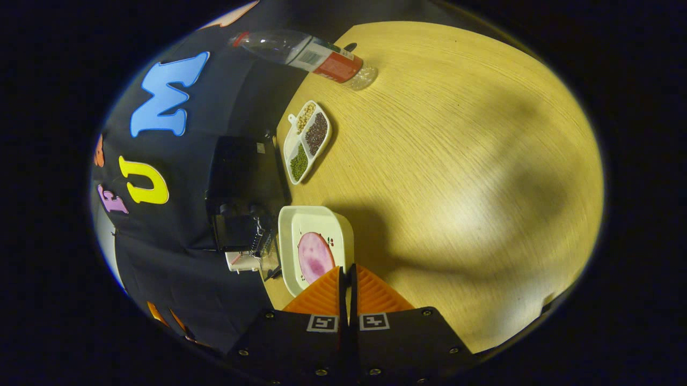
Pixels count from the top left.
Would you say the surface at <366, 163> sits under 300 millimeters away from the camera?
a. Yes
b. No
a

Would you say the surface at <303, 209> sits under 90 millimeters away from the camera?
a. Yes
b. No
b

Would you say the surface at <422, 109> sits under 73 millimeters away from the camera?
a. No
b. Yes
a

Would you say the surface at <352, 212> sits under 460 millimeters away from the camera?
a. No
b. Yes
b

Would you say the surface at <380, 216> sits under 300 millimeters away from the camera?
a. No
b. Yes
b

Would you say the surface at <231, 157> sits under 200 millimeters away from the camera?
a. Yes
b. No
b

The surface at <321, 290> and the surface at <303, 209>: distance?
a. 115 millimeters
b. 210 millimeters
a

